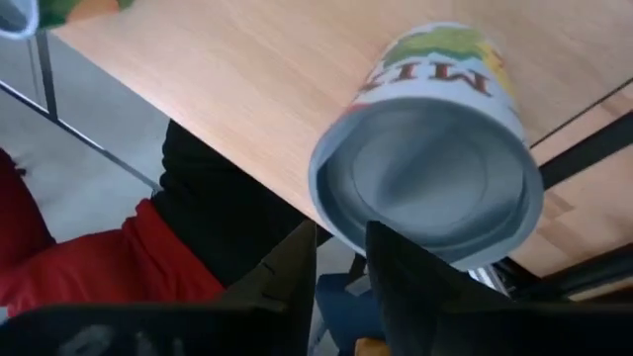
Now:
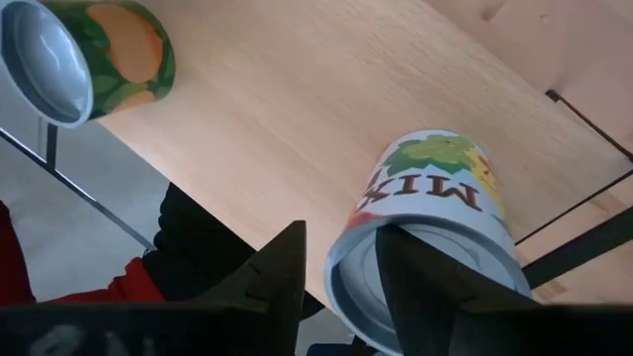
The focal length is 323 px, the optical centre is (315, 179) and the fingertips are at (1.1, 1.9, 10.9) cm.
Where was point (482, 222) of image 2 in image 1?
[492, 106]
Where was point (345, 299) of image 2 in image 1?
[333, 204]
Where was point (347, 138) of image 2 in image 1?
[341, 40]
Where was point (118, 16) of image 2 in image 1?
out of view
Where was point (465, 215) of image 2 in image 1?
[471, 98]
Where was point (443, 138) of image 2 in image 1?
[451, 30]
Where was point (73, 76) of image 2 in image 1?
out of view
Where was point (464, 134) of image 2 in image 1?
[476, 27]
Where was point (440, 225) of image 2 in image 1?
[442, 110]
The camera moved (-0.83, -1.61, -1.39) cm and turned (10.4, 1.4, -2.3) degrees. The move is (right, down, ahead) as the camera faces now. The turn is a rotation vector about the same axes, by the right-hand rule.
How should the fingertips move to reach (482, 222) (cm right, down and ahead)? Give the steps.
Same point in image 1: (492, 106)
Lens distortion: small
Without the rotation = (492, 106) rotated by (-10.4, -1.4, 2.3) degrees = (480, 173)
Disparity in y = 173 − 222 = -49 px
Pixels from centre = 173 − 179 = -6 px
Depth = (focal length × move down − pixels from centre × move ahead) ÷ disparity = (323 × (-1.61) − (-6) × (-1.39)) ÷ (-49) = (-520.03 − 8.34) ÷ (-49) = -528.37 ÷ (-49) = 10.8 cm
Right of the camera = (x − centre x) × depth ÷ focal length = (482 − 315) × 10.8 ÷ 323 = 5.6 cm
Down from the camera = (y − centre y) × depth ÷ focal length = (222 − 179) × 10.8 ÷ 323 = 1.4 cm
Offset = (right, down, depth) − fingertips = (5.6, 1.4, 10.8) − (1.1, 1.9, 10.9) = (4.5, -0.5, -0.1) cm
Between the fingers? maybe
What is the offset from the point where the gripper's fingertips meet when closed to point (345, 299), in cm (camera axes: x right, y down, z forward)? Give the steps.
Same point in image 1: (333, 204)
Lens distortion: small
Without the rotation = (333, 204) rotated by (-10.4, -1.4, 2.3) degrees = (323, 265)
Disparity in y = 265 − 299 = -34 px
Pixels from centre = 265 − 179 = 86 px
Depth = (focal length × move down − pixels from centre × move ahead) ÷ disparity = (323 × (-1.61) − 86 × (-1.39)) ÷ (-34) = (-520.03 − (-119.54)) ÷ (-34) = -400.49 ÷ (-34) = 11.8 cm
Right of the camera = (x − centre x) × depth ÷ focal length = (345 − 315) × 11.8 ÷ 323 = 1.1 cm
Down from the camera = (y − centre y) × depth ÷ focal length = (299 − 179) × 11.8 ÷ 323 = 4.4 cm
Offset = (right, down, depth) − fingertips = (1.1, 4.4, 11.8) − (1.1, 1.9, 10.9) = (0.0, 2.5, 0.9) cm
Between the fingers? no
